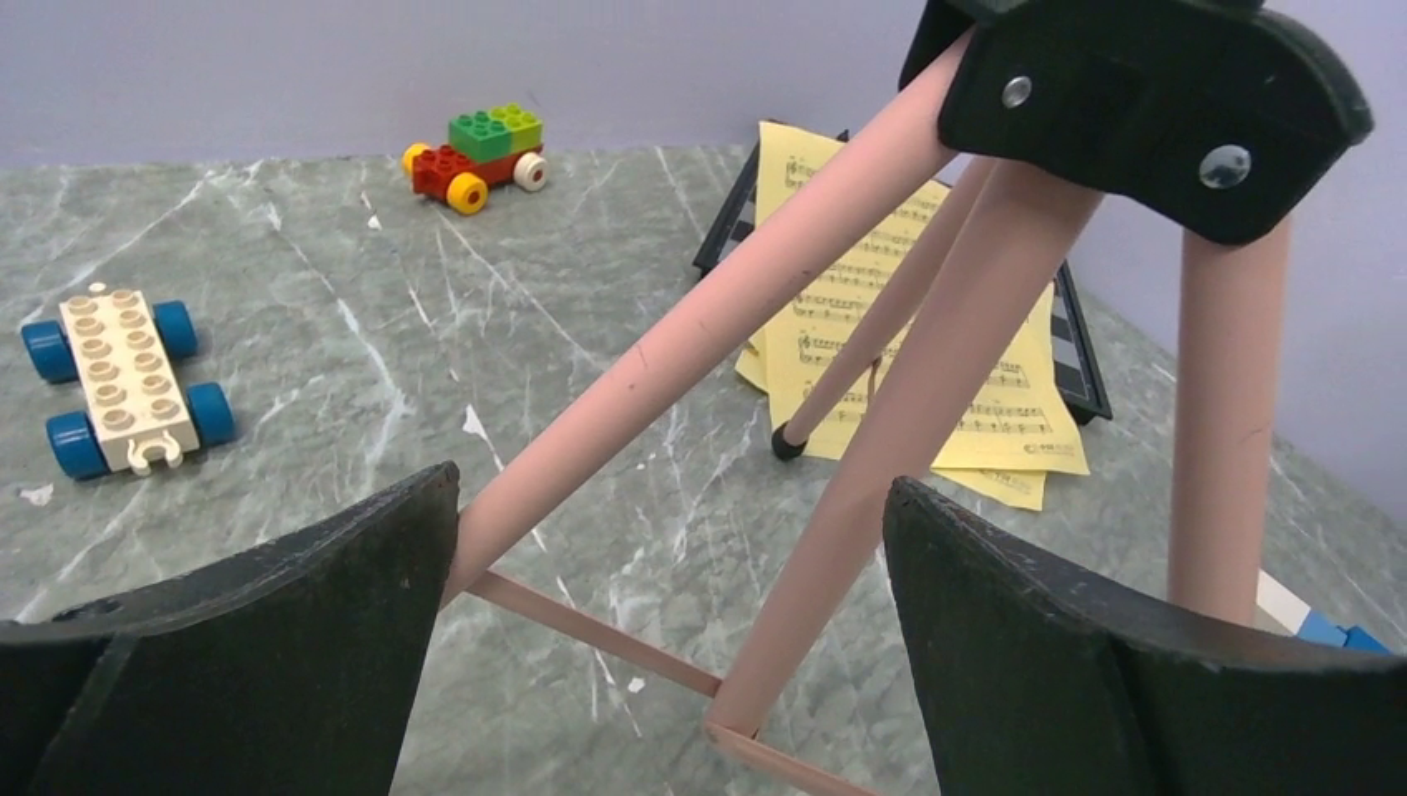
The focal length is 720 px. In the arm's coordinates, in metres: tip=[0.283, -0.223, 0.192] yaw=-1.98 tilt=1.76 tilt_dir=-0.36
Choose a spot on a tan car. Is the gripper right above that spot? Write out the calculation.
Tan car: at (125, 382)
Going straight down, the gripper lands at: (672, 486)
Error right in the image ≈ -0.217 m
Error up in the image ≈ 0.137 m
Image right, in the arm's axes = (cos(yaw), sin(yaw)) = (cos(-1.98), sin(-1.98)) = (-0.398, -0.917)
Image up, in the arm's axes = (-sin(yaw), cos(yaw)) = (0.917, -0.398)
Move = error right * image right + error up * image up = -0.217 * (-0.398, -0.917) + 0.137 * (0.917, -0.398) = (0.212, 0.144) m
Goal = tip + move = (0.283, -0.223) + (0.212, 0.144) = (0.495, -0.079) m
Length of the move = sqrt(0.212^2 + 0.144^2) = 0.256 m
Lined up (within 0.02 m)? 0.256 >= 0.02, so no
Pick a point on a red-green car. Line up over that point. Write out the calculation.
Red-green car: at (480, 153)
Going straight down, the gripper lands at: (672, 486)
Error right in the image ≈ -0.131 m
Error up in the image ≈ 0.403 m
Image right, in the arm's axes = (cos(yaw), sin(yaw)) = (cos(-1.98), sin(-1.98)) = (-0.398, -0.917)
Image up, in the arm's axes = (-sin(yaw), cos(yaw)) = (0.917, -0.398)
Move = error right * image right + error up * image up = -0.131 * (-0.398, -0.917) + 0.403 * (0.917, -0.398) = (0.422, -0.040) m
Goal = tip + move = (0.283, -0.223) + (0.422, -0.040) = (0.705, -0.263) m
Length of the move = sqrt(0.422^2 + (-0.040)^2) = 0.424 m
Lined up to begin with (within 0.02 m)? 0.424 >= 0.02, so no
